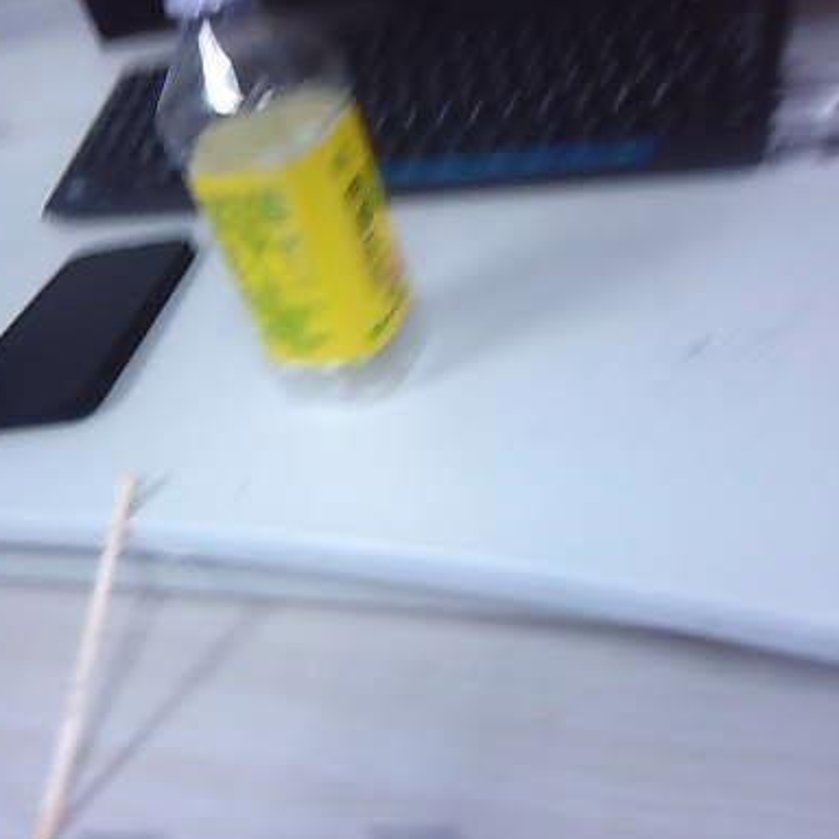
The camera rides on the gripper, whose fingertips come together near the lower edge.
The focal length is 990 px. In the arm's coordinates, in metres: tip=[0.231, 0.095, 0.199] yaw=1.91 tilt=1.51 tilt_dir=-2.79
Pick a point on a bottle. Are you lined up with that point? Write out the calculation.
Bottle: pixel (261, 123)
Spot straight below the gripper: below the image
Error right in the image ≈ -0.035 m
Error up in the image ≈ 0.271 m
Image right, in the arm's axes = (cos(yaw), sin(yaw)) = (cos(1.91), sin(1.91)) = (-0.333, 0.943)
Image up, in the arm's axes = (-sin(yaw), cos(yaw)) = (-0.943, -0.333)
Move = error right * image right + error up * image up = -0.035 * (-0.333, 0.943) + 0.271 * (-0.943, -0.333) = (-0.244, -0.123) m
Goal = tip + move = (0.231, 0.095) + (-0.244, -0.123) = (-0.013, -0.028) m
Length of the move = sqrt((-0.244)^2 + (-0.123)^2) = 0.273 m
Lined up (within 0.02 m)? 0.273 >= 0.02, so no
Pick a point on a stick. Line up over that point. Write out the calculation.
Stick: pixel (81, 689)
Spot straight below the gripper: below the image
Error right in the image ≈ -0.165 m
Error up in the image ≈ 0.208 m
Image right, in the arm's axes = (cos(yaw), sin(yaw)) = (cos(1.91), sin(1.91)) = (-0.333, 0.943)
Image up, in the arm's axes = (-sin(yaw), cos(yaw)) = (-0.943, -0.333)
Move = error right * image right + error up * image up = -0.165 * (-0.333, 0.943) + 0.208 * (-0.943, -0.333) = (-0.141, -0.225) m
Goal = tip + move = (0.231, 0.095) + (-0.141, -0.225) = (0.090, -0.130) m
Length of the move = sqrt((-0.141)^2 + (-0.225)^2) = 0.266 m
Lined up before moving (within 0.02 m)? 0.266 >= 0.02, so no
